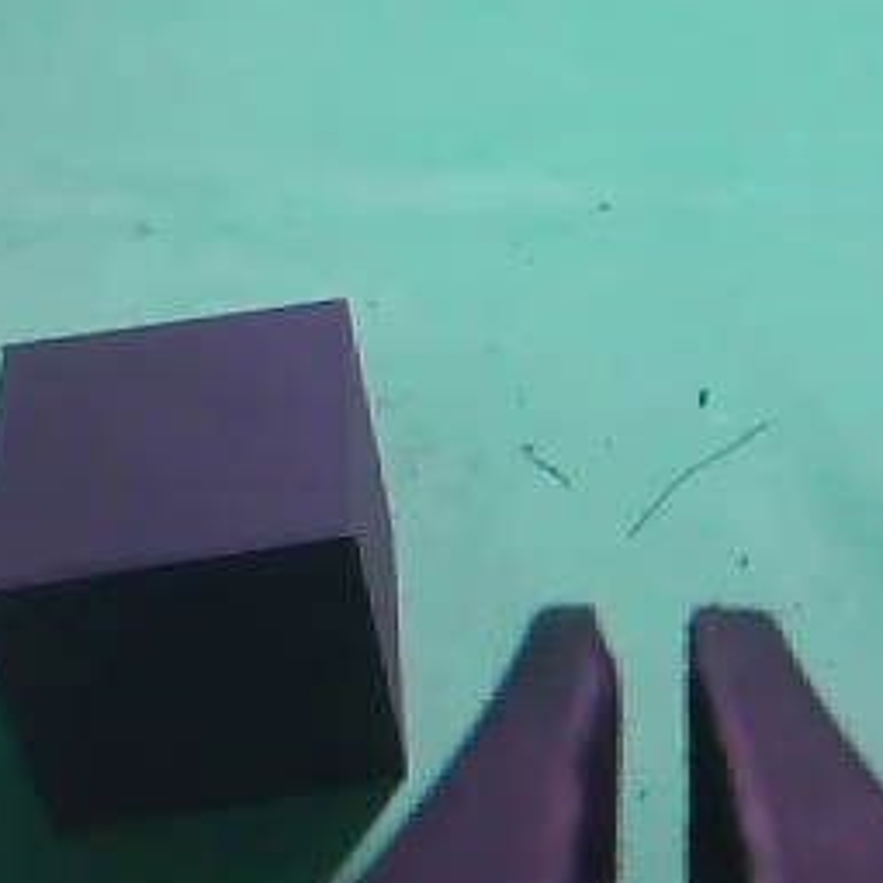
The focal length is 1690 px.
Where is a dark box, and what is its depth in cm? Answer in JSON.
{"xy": [178, 583], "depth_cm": 23.6}
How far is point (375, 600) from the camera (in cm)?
25.6
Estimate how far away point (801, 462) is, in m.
0.32
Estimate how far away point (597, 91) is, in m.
0.43
